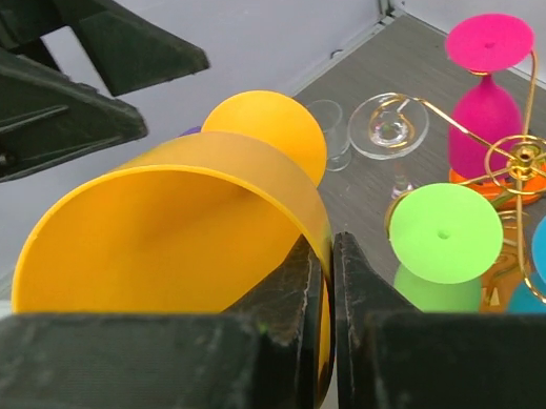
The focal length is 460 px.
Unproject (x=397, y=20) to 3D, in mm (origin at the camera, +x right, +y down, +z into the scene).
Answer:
(261, -388, 916)

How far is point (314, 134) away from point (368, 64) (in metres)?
0.682

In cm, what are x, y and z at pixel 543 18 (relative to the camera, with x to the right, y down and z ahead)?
(43.0, -29.7, 65.8)

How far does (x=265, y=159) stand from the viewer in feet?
0.434

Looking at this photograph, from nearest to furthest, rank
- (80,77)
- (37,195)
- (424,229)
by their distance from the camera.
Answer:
1. (424,229)
2. (80,77)
3. (37,195)

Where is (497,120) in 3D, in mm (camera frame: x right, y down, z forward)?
(224, -84, 425)

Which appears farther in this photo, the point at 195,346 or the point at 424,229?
the point at 424,229

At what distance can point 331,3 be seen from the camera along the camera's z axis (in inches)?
35.65

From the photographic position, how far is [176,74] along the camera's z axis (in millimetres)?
309

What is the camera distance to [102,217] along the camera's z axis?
142mm

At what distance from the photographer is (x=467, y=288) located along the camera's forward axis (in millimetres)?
359

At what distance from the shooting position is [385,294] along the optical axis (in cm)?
8.8

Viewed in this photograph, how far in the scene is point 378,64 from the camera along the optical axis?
2.863 ft

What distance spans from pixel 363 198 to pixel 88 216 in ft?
2.063

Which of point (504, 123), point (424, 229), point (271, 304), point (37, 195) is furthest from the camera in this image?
point (37, 195)

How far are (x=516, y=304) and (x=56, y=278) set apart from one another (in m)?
0.340

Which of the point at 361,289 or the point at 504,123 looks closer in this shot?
the point at 361,289

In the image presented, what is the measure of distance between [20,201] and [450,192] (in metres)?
0.737

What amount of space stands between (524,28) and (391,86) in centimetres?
46.8

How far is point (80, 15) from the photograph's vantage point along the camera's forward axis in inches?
11.76

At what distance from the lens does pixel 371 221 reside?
0.706 metres

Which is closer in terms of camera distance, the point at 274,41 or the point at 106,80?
the point at 106,80

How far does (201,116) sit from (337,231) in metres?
0.373
